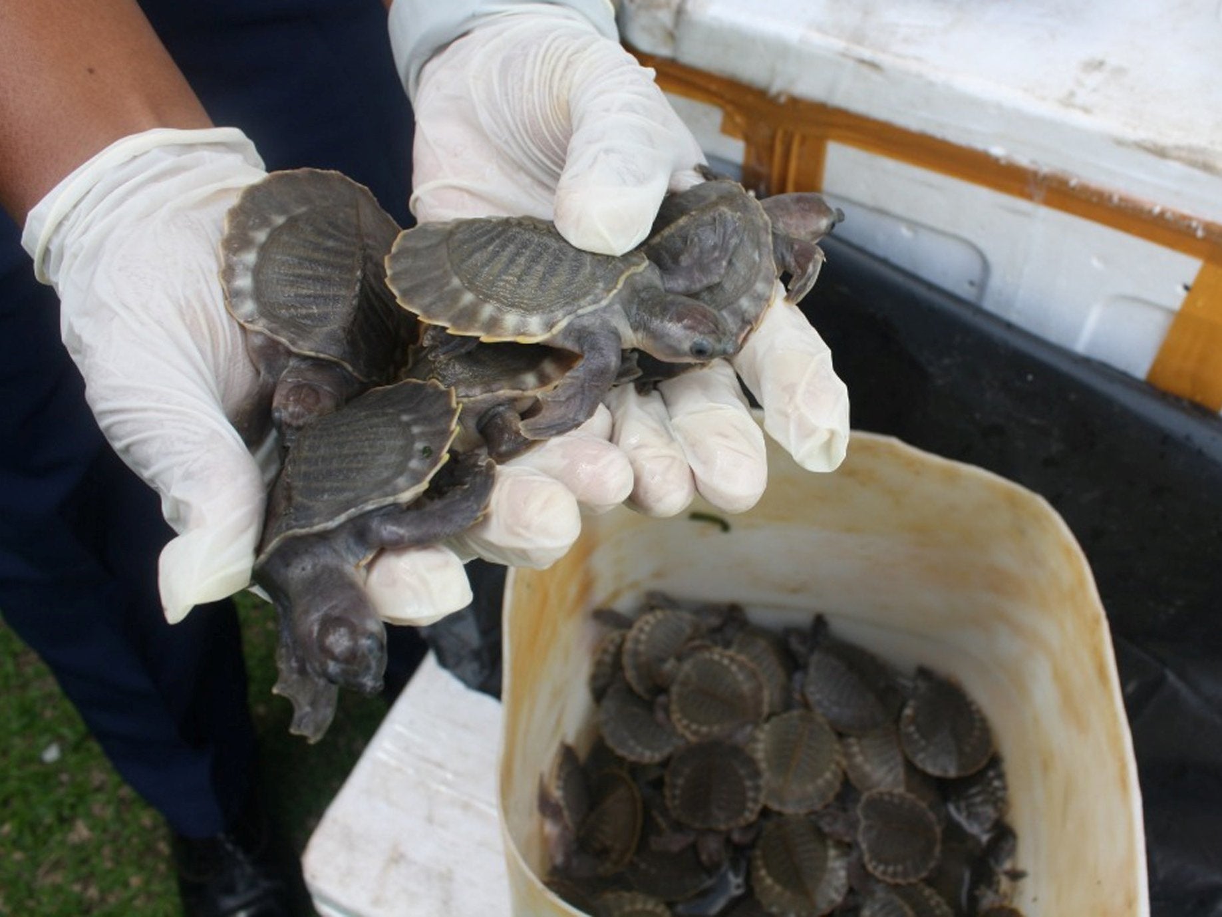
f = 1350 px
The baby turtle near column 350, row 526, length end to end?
9.3 centimeters
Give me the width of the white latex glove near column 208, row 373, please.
8.5 centimeters
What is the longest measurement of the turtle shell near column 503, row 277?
7.5 centimeters
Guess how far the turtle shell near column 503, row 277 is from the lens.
37.7 centimeters
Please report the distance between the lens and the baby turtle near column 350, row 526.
33.9 centimeters
